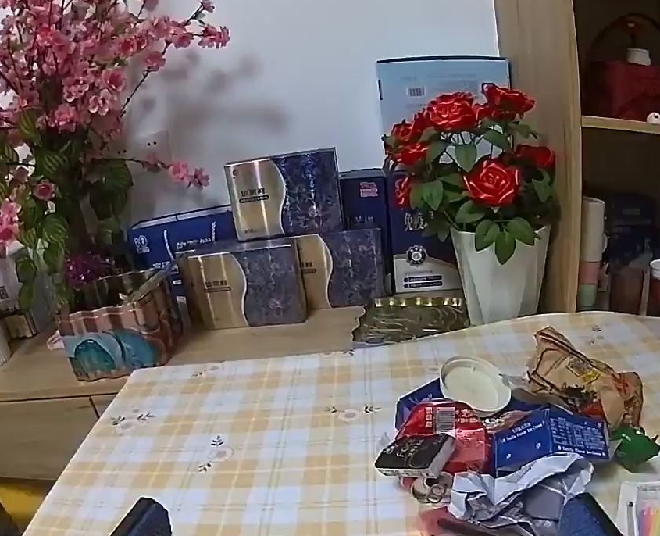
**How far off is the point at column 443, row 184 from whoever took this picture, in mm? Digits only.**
715

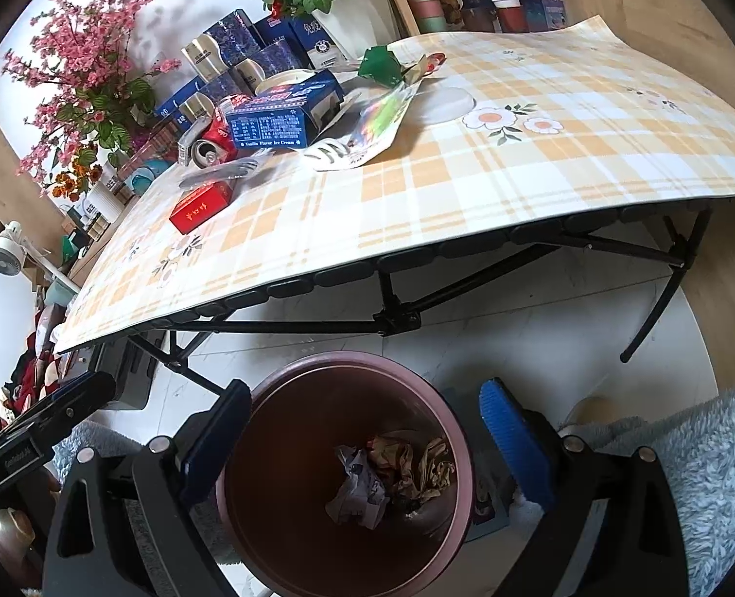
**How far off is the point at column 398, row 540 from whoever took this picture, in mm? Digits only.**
289

